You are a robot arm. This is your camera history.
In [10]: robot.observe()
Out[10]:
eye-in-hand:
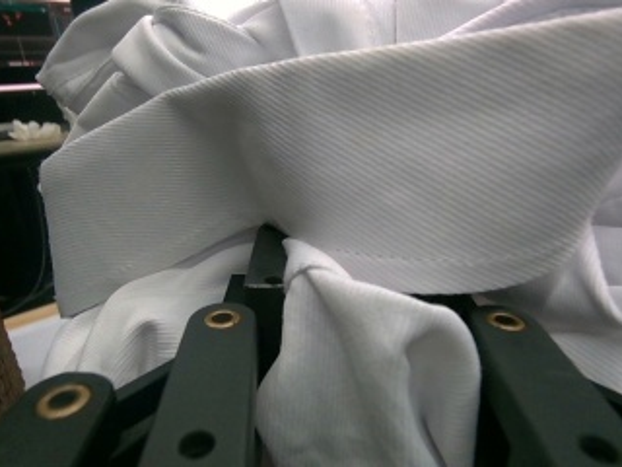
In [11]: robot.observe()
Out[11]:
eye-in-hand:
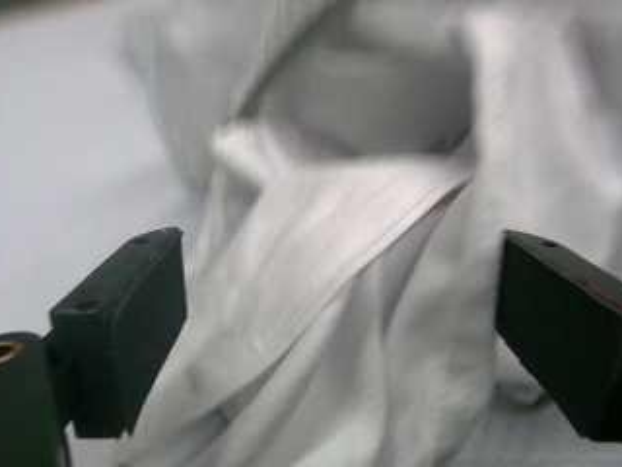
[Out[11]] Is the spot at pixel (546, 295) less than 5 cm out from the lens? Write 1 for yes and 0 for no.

0

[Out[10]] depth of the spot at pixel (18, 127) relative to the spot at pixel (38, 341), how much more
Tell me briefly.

71.6 cm farther.

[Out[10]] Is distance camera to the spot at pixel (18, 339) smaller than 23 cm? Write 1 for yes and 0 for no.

0

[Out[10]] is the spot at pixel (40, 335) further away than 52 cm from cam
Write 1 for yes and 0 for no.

0

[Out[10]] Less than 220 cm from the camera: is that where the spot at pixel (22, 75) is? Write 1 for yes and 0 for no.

1

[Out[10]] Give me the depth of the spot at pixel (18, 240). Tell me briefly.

I'd say 148.7 cm.

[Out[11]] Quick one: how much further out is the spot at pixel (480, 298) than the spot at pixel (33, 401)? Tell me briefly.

Looks like 4.6 cm.

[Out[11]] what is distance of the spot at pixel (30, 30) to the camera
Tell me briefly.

35.5 cm or so.

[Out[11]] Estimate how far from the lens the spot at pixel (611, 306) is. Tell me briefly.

The depth is 6.8 cm.

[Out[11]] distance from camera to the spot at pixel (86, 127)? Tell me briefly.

Somewhere near 24.9 cm.

